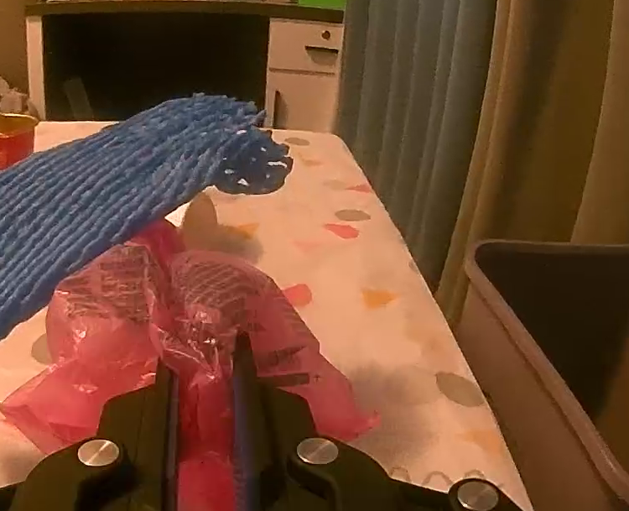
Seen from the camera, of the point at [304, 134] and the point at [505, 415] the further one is the point at [304, 134].
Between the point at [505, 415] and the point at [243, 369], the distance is 8.4 inches.
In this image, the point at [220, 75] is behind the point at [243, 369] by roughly 55.3 inches.
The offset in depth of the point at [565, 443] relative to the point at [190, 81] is -53.4 inches.
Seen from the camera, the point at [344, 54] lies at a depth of 52.1 inches.
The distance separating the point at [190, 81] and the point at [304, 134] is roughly 40.2 inches.
